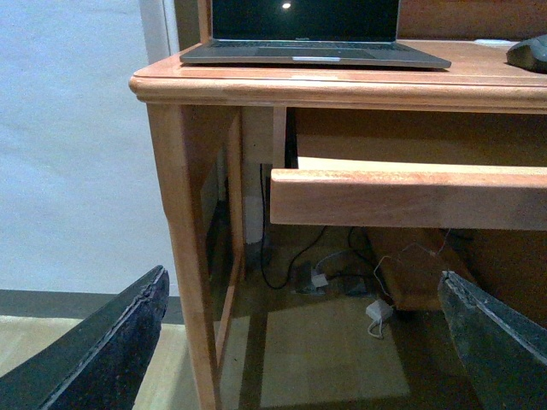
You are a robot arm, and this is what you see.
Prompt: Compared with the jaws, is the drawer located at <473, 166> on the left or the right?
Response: Right.

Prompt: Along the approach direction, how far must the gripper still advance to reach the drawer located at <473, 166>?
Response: Approximately 24.5 centimetres.

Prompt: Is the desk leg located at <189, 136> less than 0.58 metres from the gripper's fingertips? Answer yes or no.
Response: Yes.

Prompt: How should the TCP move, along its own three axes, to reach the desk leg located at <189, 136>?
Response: Left by 10.0 centimetres; down by 4.7 centimetres; forward by 28.6 centimetres.

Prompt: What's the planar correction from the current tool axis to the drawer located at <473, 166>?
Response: Right by 19.7 centimetres; down by 6.5 centimetres.

